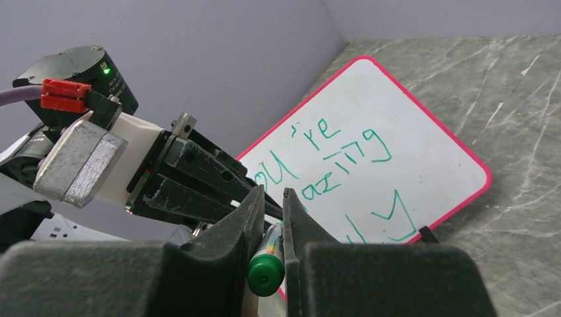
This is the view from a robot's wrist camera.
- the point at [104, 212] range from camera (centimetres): 72
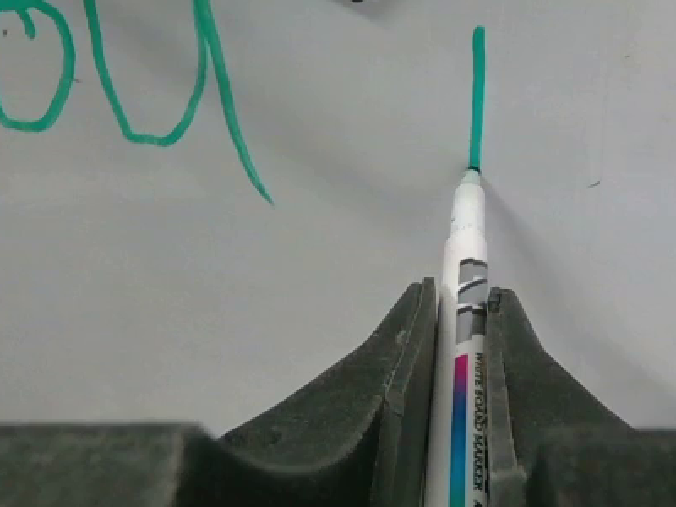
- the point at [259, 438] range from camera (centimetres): 8
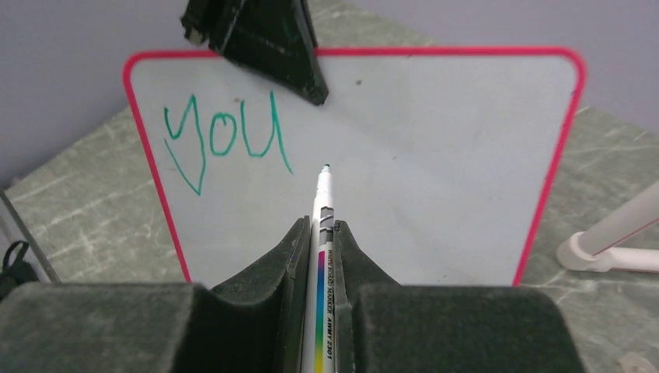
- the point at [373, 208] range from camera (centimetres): 30
